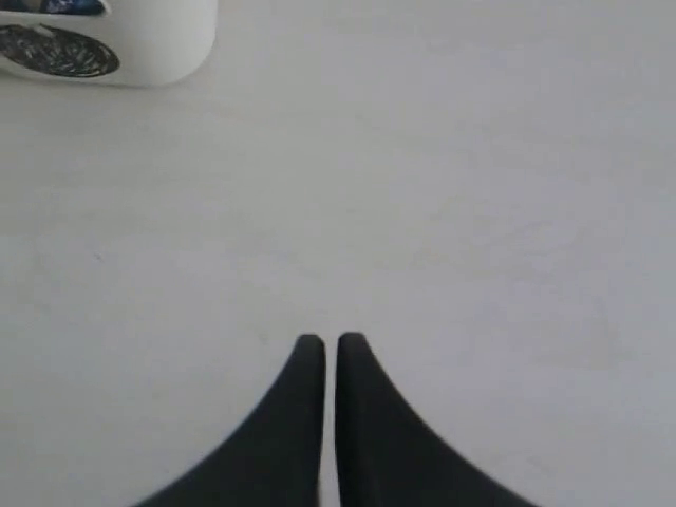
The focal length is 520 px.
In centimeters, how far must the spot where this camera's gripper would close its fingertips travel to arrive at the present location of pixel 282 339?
22.2

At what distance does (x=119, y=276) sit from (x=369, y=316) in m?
0.163

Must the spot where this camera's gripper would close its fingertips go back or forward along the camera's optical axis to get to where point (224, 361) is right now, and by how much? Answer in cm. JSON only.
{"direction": "forward", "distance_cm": 21.0}

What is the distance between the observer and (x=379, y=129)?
0.372m

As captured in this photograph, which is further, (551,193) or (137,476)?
(551,193)

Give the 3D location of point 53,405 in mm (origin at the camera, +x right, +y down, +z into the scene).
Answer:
(-170, 104, 316)

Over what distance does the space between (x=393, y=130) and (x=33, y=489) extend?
0.319 m

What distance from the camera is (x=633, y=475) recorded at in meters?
0.342

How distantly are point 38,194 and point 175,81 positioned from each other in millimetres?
116

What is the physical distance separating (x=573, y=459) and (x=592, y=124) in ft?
0.773

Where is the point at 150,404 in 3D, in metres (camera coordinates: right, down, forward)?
(-0.114, 0.106, 0.321)

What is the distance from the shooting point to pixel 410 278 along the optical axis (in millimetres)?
353

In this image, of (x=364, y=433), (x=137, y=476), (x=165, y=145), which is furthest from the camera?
(x=165, y=145)

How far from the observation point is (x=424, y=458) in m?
0.070

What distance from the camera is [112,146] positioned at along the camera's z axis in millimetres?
351

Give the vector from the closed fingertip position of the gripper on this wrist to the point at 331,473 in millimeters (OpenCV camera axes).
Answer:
(-3, 105, 176)

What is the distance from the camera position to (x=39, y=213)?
1.107ft

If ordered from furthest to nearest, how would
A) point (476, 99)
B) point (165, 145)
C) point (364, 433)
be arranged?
1. point (476, 99)
2. point (165, 145)
3. point (364, 433)

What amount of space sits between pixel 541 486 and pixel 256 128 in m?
0.301

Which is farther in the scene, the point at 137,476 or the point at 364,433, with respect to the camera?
the point at 137,476

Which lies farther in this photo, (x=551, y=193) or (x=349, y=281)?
(x=551, y=193)

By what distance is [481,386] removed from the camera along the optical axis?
0.343 meters

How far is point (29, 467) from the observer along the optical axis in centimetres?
30.8

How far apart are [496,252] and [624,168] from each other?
119mm

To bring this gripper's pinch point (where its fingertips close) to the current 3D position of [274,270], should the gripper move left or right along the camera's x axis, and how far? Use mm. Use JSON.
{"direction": "left", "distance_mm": 41}

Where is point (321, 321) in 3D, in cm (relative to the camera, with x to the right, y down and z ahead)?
(-1.0, 5.9, 34.1)

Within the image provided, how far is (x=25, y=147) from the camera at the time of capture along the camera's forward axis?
34.5 centimetres
